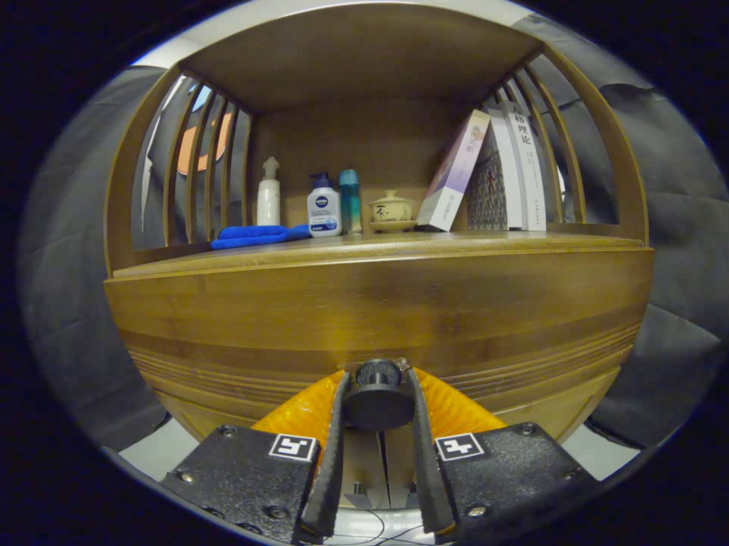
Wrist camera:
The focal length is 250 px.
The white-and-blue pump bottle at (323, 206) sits 43.3 cm from the camera.
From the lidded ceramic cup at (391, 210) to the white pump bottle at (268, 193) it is 24.1 cm.
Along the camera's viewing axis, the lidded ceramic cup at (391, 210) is 39.6 cm out.
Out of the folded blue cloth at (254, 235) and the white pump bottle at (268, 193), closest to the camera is the folded blue cloth.
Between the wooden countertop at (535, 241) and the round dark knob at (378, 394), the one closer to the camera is the round dark knob.
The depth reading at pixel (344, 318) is 14.4 cm.
